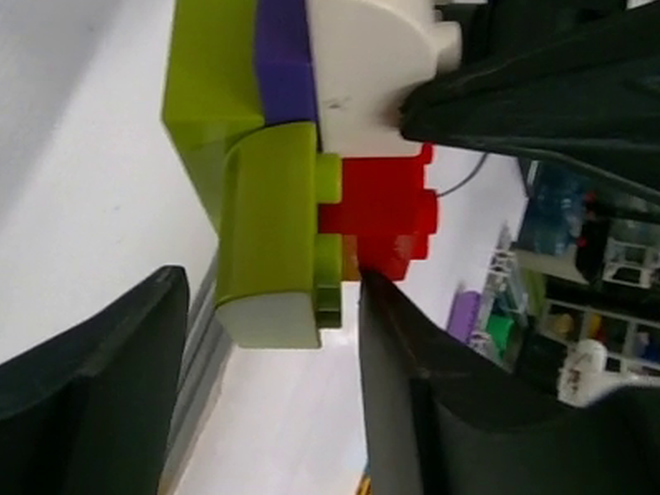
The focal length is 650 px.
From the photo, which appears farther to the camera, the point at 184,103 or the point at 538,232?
the point at 538,232

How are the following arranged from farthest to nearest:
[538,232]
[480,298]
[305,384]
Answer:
[538,232] → [480,298] → [305,384]

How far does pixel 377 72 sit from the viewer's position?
0.336 feet

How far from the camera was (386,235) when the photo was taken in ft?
0.413

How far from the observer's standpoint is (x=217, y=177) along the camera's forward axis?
0.429 feet

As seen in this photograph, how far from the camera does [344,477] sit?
1.905ft

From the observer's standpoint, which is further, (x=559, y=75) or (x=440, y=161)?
(x=440, y=161)

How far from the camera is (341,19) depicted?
91 mm

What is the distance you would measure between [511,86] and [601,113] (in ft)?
0.066

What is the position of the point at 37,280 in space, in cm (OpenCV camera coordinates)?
(-11.7, 1.3, 25.3)

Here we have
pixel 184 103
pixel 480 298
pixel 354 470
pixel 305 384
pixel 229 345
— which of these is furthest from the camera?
pixel 480 298

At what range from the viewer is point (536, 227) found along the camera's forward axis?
4.309 metres

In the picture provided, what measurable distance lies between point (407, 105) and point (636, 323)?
5354 millimetres

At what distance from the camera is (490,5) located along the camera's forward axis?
433mm

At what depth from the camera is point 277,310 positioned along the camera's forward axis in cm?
11.2

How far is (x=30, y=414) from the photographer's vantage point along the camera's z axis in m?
0.067

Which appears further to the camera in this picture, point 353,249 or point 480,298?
point 480,298

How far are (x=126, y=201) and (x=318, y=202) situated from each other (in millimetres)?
192

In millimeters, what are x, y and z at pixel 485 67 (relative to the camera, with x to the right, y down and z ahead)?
(24, -28, 102)

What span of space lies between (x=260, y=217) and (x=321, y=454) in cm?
44.3

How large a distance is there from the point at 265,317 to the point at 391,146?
0.040 m

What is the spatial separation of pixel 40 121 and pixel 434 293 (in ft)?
1.695

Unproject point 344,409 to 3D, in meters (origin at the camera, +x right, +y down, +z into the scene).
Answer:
(0.012, 0.134, 0.548)
